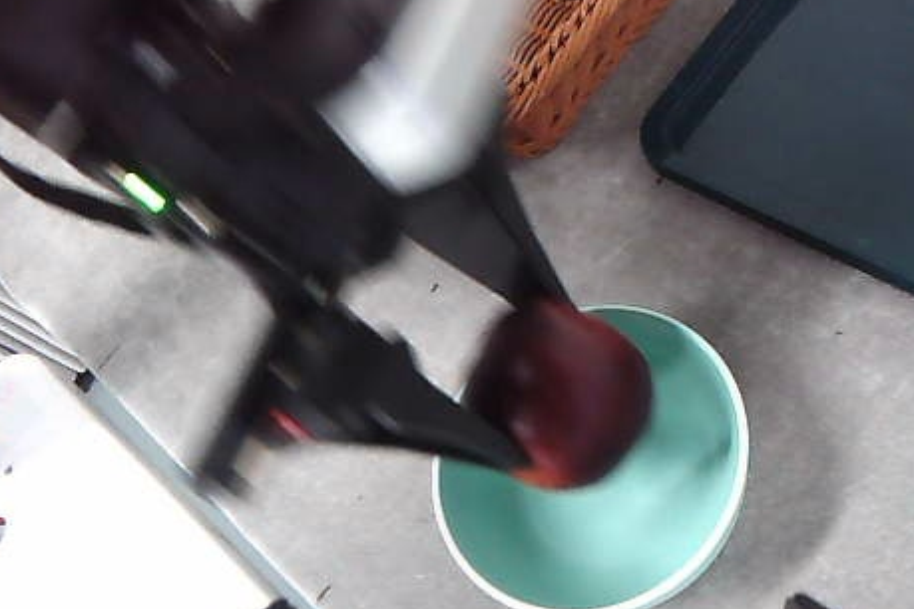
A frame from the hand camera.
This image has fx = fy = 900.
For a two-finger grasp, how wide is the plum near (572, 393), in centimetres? Somewhere near 5.5 centimetres.
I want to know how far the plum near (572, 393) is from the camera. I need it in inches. Close to 10.2 inches.
